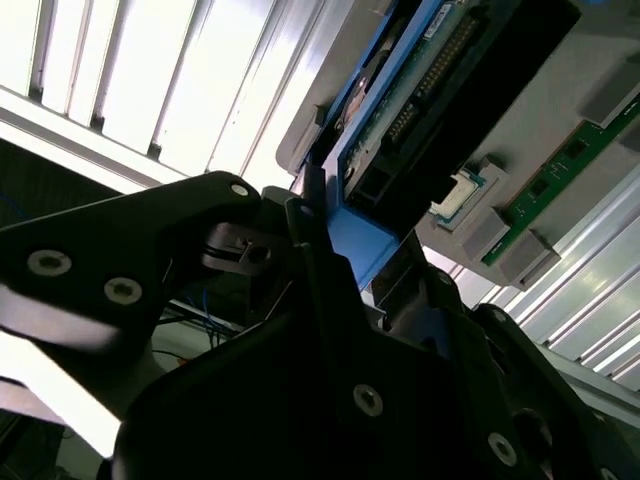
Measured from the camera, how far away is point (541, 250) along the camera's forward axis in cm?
26.5

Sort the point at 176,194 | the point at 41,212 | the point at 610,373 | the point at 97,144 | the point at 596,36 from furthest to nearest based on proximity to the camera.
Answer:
the point at 41,212 → the point at 610,373 → the point at 97,144 → the point at 596,36 → the point at 176,194

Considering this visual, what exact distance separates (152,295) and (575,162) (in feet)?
0.831

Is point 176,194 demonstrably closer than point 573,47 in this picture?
Yes

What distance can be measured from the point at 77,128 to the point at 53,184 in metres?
1.154

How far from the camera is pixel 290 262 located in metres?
0.098

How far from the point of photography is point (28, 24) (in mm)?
231

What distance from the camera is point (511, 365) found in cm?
10.2

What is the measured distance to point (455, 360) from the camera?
8.2cm

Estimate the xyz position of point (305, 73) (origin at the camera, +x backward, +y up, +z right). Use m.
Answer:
(-0.239, 0.099, -0.008)

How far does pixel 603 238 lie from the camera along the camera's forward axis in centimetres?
28.9

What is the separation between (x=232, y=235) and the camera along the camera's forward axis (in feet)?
0.333

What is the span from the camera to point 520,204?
0.853 feet

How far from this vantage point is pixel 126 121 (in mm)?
259

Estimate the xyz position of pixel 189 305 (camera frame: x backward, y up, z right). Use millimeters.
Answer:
(-1181, -202, -386)

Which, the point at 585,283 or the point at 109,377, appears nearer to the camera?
the point at 109,377

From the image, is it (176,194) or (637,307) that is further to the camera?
(637,307)

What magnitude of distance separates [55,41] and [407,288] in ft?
0.837

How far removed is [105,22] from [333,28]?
13.3cm

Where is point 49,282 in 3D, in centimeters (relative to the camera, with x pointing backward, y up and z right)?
(-6.1, -0.7, -4.2)

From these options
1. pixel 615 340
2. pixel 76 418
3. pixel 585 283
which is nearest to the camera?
pixel 76 418

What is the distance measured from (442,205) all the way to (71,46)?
0.250 m

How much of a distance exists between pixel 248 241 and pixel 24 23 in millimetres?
237
